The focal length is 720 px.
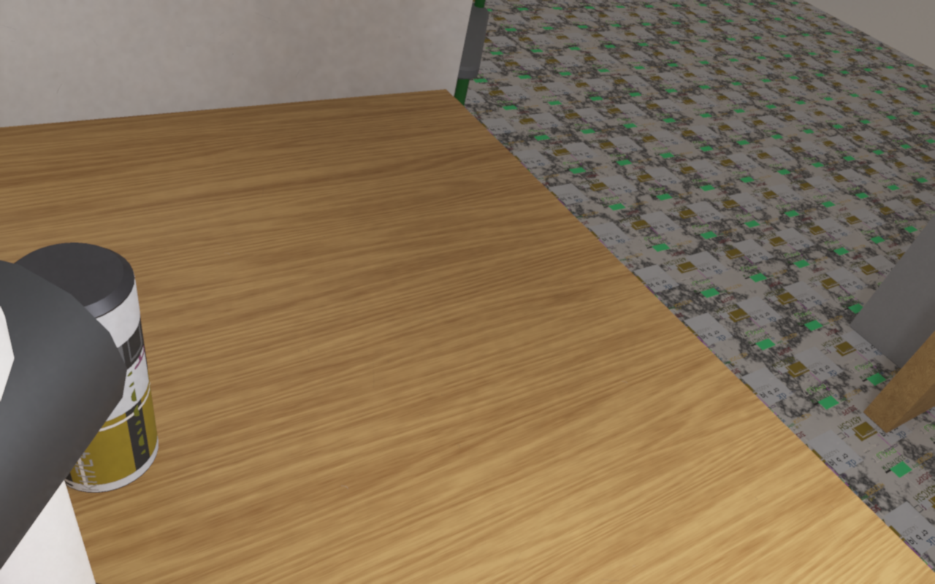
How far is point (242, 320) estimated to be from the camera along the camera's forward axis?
49.4cm

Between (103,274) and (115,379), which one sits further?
(103,274)

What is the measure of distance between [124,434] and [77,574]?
0.14 m

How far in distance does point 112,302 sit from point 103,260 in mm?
26

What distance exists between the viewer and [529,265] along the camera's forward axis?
1.979 feet

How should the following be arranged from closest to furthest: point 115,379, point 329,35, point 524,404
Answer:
point 115,379, point 524,404, point 329,35

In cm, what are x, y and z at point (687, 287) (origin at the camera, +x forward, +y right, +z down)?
(191.8, 59.0, -1.3)

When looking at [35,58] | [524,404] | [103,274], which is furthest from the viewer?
[35,58]

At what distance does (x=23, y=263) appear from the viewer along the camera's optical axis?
31.2 cm

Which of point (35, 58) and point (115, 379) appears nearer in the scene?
point (115, 379)

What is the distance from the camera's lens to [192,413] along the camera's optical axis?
0.43m

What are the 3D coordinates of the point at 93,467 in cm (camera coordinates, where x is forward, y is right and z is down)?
(36.3, -19.0, 8.9)

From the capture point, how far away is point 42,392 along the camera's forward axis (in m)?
0.18

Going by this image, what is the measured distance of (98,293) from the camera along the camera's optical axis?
0.31 meters

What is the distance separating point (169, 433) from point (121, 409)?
0.246ft

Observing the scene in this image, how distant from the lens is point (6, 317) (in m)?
0.18

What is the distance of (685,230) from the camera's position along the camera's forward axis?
6.985 ft

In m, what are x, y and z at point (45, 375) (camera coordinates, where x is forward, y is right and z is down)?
(0.178, -0.105, 0.021)

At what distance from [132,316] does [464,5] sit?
55.4cm

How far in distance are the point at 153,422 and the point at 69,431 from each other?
21.6cm

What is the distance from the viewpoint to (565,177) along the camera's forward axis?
222.2cm

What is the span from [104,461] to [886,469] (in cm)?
165.4
